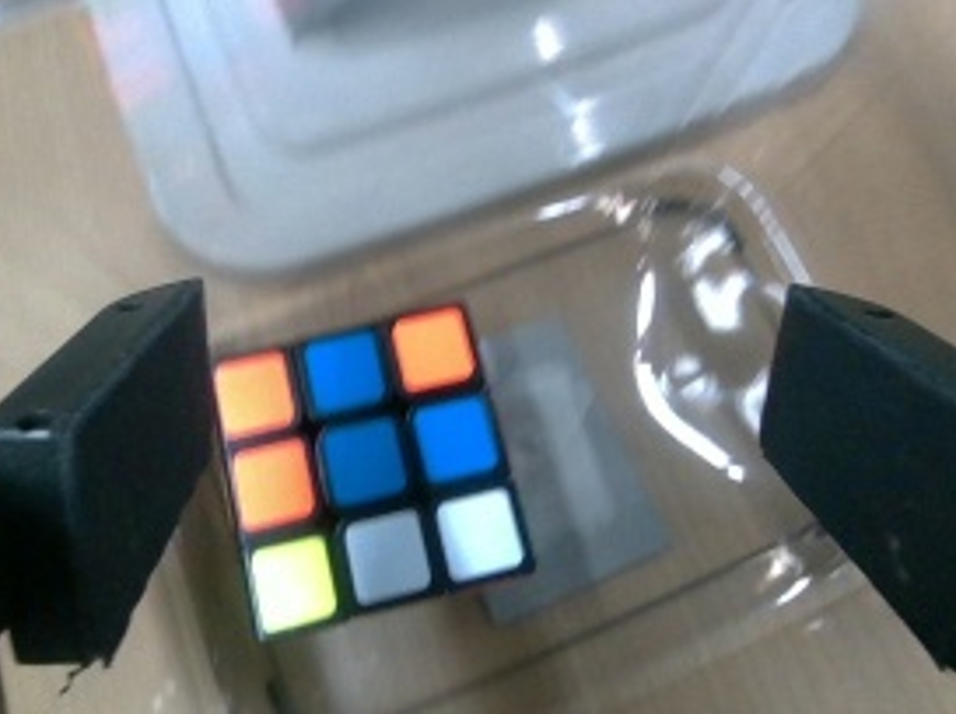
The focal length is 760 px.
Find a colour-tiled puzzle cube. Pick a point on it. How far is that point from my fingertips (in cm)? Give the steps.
Where the fingertips would meet: at (472, 337), depth ≈ 11.2 cm
Colour-tiled puzzle cube: at (369, 463), depth ≈ 16.2 cm
Forward = object depth - fingertip depth = 16.2 - 11.2 = 5.0 cm
Right of the fingertips ≈ -1.8 cm
Down from the fingertips ≈ 3.0 cm
Distance = √(forward² + right² + down²) = √(5.0² + (-1.8)² + 3.0²) = 6.1 cm
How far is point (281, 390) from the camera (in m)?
0.167
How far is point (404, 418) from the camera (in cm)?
16.5
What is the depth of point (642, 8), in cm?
25.4
